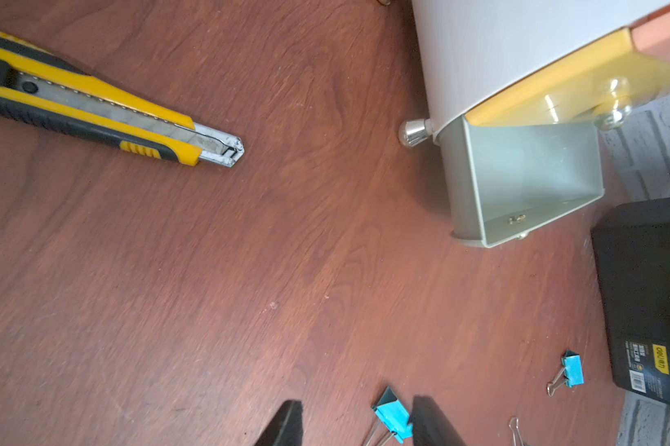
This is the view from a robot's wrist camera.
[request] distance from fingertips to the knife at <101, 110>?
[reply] about 7.6 in
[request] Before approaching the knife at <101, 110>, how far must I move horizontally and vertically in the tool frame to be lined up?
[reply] 5.5 in left and 3.3 in up
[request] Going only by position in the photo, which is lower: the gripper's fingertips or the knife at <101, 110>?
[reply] the gripper's fingertips
